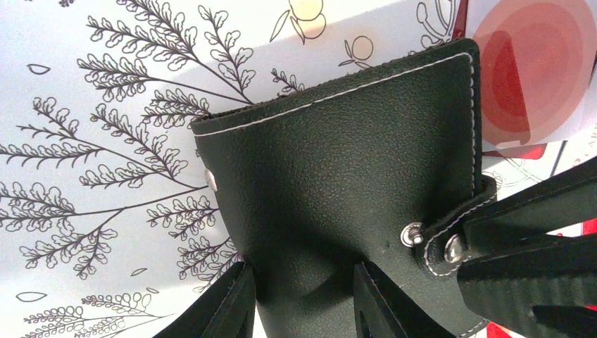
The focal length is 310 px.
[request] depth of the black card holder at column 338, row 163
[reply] That's 3.2 in.
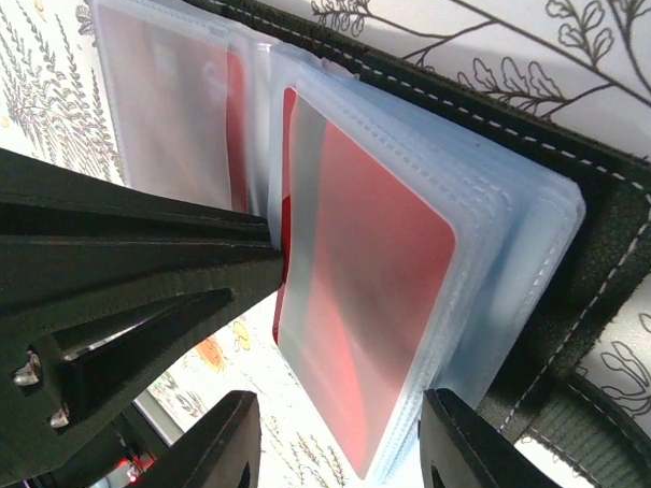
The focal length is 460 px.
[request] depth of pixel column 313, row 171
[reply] That's 3.8 in.
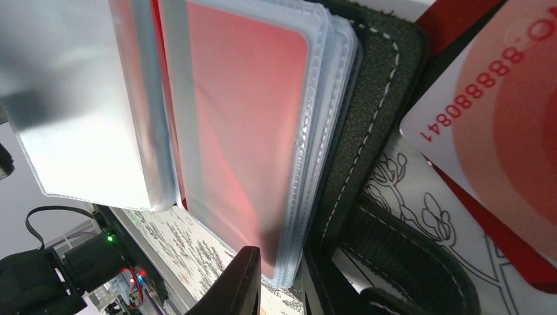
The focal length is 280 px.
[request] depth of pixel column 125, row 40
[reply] That's 3.4 in.
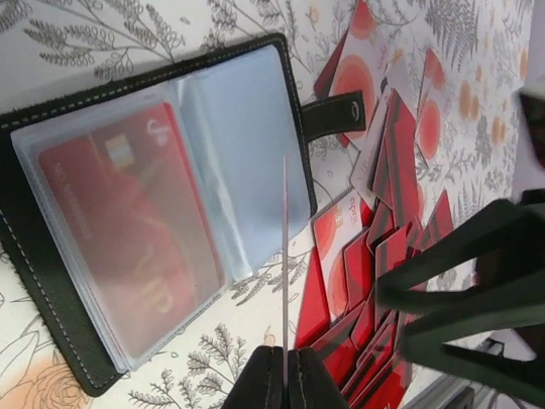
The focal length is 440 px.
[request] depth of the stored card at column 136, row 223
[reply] That's 6.4 in.
